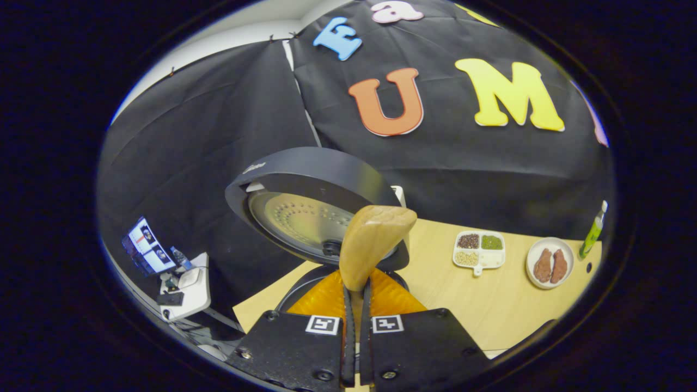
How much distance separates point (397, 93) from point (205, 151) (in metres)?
1.039

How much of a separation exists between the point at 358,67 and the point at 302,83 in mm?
363

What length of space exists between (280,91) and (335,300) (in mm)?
963

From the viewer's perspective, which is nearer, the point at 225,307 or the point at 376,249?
the point at 376,249

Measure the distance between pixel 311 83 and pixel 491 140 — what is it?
2.817ft

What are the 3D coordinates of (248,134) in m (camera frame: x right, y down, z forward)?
(-0.550, -0.395, 0.762)

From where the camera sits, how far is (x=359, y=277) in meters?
0.100

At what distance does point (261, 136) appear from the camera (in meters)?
0.756

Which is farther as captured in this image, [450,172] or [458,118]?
[450,172]

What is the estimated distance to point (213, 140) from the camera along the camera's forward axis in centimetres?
71.0

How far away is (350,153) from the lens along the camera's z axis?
2.508 ft

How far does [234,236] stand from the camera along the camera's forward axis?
0.941 m

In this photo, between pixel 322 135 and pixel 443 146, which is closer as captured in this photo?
pixel 443 146

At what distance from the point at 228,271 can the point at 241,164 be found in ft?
2.656

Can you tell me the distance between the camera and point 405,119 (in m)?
0.551

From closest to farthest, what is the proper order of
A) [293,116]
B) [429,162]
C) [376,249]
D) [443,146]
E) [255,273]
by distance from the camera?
1. [376,249]
2. [443,146]
3. [429,162]
4. [293,116]
5. [255,273]

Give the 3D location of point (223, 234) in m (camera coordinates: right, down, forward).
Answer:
(-0.814, 0.255, 0.883)

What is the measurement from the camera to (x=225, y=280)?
83.4 cm

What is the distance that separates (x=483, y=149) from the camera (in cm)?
42.6

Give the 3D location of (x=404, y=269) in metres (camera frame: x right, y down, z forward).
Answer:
(0.151, 0.223, 0.435)

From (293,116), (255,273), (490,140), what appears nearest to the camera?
(490,140)

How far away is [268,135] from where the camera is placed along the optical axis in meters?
0.747

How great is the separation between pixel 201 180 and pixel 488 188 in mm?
1387
